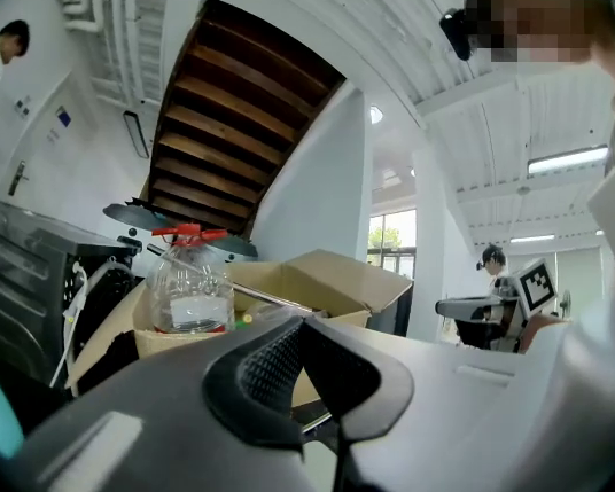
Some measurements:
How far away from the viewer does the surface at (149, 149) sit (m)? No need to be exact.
Roughly 2.07 m
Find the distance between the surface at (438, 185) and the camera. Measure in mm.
Roughly 1280 mm
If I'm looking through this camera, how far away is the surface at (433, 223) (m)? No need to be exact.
Roughly 1.28 m
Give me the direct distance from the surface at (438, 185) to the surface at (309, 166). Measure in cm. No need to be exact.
Roughly 118 cm
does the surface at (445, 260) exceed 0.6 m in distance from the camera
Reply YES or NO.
YES
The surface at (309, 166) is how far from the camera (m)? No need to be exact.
Roughly 1.46 m
